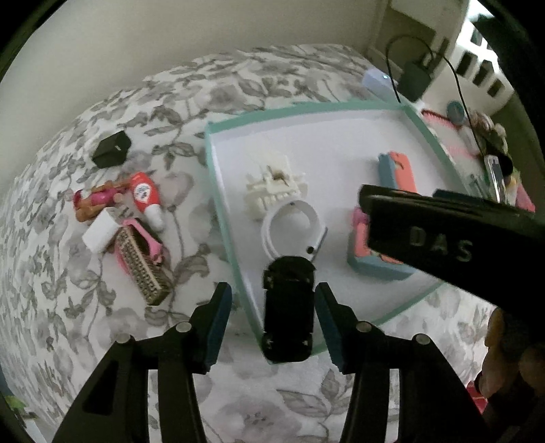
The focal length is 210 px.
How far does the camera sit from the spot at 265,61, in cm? Roughly 29.4 cm.
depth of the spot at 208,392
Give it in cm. About 14.5 cm.
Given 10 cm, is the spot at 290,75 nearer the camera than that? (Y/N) N.
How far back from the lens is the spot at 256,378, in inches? I'd say 5.9 in.
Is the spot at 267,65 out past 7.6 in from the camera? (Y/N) Y.
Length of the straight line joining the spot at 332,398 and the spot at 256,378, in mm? About 74 mm, straight-line.
